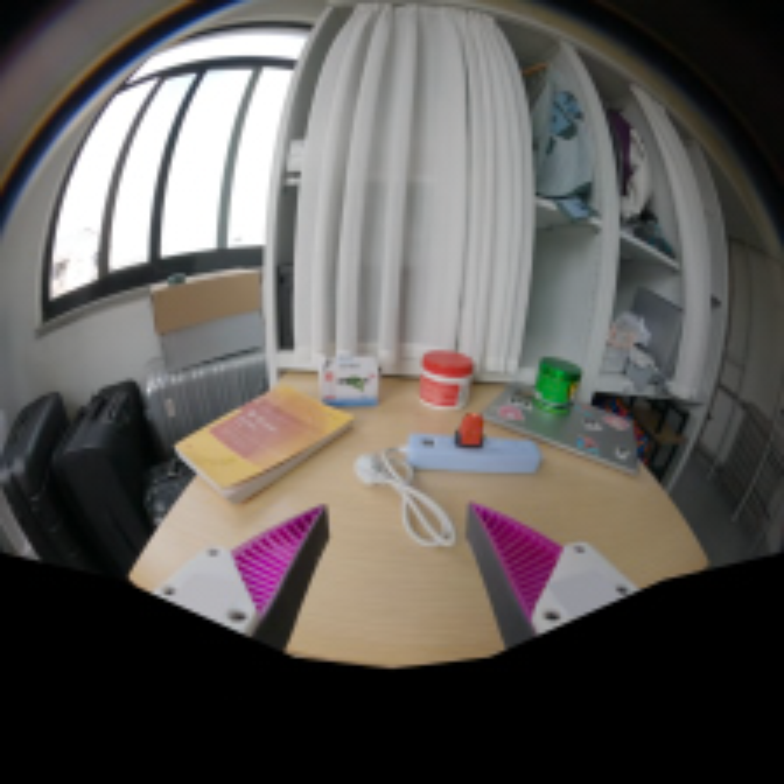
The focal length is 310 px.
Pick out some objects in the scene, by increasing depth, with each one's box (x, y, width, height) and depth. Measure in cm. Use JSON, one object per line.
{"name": "yellow book", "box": [175, 385, 179, 115], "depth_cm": 38.4}
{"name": "blue power strip", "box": [406, 434, 136, 38], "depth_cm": 39.0}
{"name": "gray laptop", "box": [483, 385, 154, 87], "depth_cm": 45.8}
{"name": "green can", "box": [536, 357, 45, 56], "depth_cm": 51.2}
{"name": "small white box", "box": [318, 357, 60, 49], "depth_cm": 52.8}
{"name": "white jar with red lid", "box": [420, 350, 52, 60], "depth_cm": 52.8}
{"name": "silver suitcase", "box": [144, 350, 126, 105], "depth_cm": 67.8}
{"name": "cardboard box", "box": [150, 270, 112, 66], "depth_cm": 68.5}
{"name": "small white box", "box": [602, 343, 28, 31], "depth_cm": 69.6}

